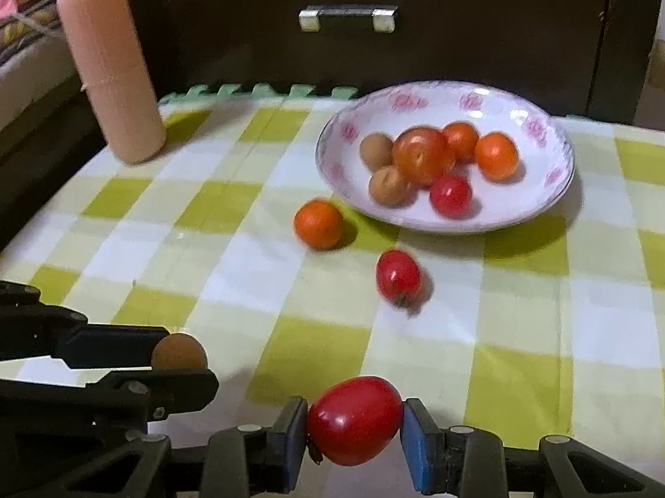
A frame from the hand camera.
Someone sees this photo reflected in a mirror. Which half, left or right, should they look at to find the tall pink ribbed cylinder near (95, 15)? right
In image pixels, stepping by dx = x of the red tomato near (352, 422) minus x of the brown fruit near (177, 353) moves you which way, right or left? right
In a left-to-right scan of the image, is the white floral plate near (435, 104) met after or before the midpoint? after
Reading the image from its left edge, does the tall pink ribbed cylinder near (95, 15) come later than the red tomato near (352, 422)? no
